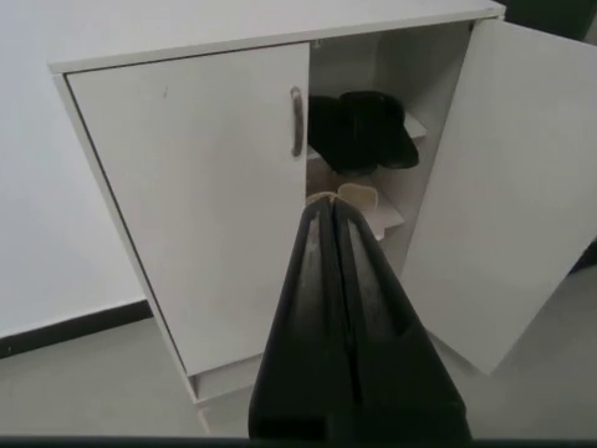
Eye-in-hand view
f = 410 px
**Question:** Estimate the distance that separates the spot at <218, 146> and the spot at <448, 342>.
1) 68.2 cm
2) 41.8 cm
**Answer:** 1

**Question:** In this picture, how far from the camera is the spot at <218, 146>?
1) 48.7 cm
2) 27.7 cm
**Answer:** 1

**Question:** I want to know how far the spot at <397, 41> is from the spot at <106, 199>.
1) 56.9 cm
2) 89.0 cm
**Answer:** 1

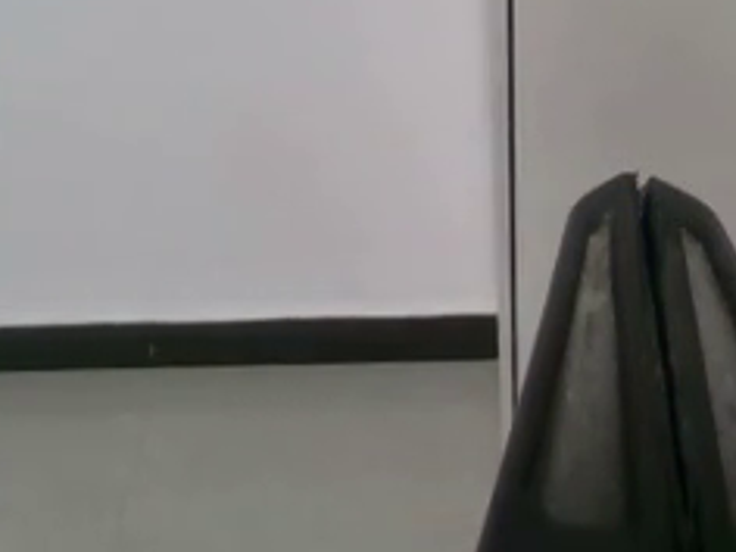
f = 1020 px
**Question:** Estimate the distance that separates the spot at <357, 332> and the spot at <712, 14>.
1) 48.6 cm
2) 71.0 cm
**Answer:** 2

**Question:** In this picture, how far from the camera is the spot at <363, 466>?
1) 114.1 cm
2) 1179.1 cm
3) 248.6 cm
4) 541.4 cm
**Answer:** 1

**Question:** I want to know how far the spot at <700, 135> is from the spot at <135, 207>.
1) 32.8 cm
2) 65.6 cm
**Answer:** 2

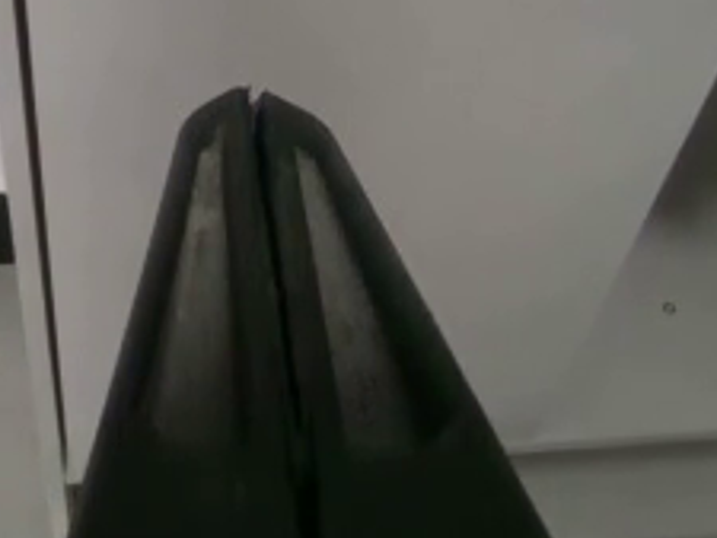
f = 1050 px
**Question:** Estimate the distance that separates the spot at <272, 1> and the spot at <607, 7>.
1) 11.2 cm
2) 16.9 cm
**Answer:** 1

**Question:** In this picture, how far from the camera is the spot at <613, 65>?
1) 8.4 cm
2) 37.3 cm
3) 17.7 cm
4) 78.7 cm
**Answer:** 2

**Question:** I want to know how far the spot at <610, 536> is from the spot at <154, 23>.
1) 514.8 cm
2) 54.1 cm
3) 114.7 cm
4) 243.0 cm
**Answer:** 2

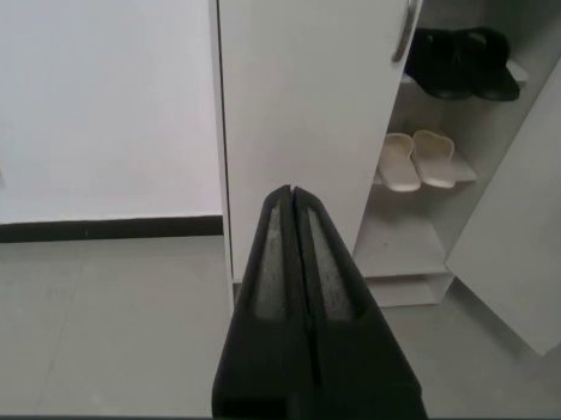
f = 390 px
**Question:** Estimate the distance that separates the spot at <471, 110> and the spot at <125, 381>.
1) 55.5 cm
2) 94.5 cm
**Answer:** 2

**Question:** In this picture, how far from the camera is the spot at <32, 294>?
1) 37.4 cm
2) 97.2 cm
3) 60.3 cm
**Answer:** 2

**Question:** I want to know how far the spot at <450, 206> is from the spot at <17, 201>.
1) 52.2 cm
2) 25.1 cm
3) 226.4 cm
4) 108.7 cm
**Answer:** 4

